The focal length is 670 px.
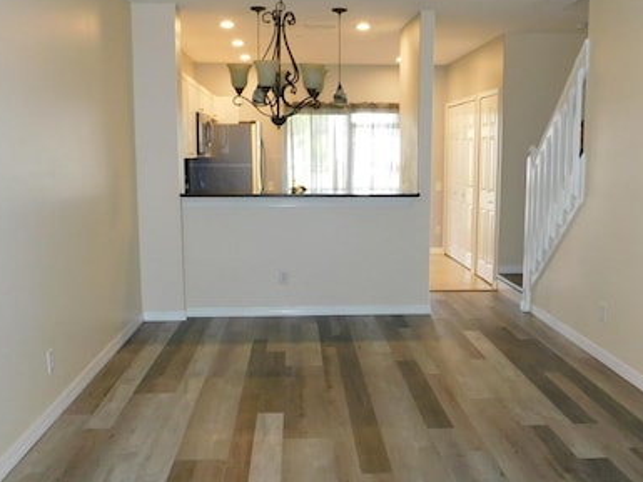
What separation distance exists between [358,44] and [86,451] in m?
5.36

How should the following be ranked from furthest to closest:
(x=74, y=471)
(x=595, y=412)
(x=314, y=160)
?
(x=314, y=160), (x=595, y=412), (x=74, y=471)

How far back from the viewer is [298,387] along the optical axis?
4.06 metres

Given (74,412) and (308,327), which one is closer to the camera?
(74,412)

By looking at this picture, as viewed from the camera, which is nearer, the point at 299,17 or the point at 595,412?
the point at 595,412

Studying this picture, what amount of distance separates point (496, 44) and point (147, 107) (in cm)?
372

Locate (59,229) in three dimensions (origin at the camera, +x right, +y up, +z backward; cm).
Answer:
(-142, 6, -372)

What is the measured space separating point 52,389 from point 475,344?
2.91m

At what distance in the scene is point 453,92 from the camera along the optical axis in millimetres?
8744

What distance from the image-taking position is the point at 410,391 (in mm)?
3979

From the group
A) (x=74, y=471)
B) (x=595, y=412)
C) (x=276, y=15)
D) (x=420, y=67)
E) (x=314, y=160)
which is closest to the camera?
(x=74, y=471)

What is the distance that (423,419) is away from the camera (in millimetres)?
3531

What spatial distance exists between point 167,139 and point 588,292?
137 inches

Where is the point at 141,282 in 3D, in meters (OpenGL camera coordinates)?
(-1.50, -0.35, -5.68)

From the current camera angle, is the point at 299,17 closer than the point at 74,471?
No

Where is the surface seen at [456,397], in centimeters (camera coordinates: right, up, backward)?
(79, -91, -385)

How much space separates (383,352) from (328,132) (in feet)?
15.8

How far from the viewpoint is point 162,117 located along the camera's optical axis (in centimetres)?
554

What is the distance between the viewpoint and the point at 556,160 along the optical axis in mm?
5382

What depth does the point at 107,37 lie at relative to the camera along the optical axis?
188 inches

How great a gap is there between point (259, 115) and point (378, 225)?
371cm

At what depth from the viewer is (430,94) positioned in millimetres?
5686

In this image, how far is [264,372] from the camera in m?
4.36
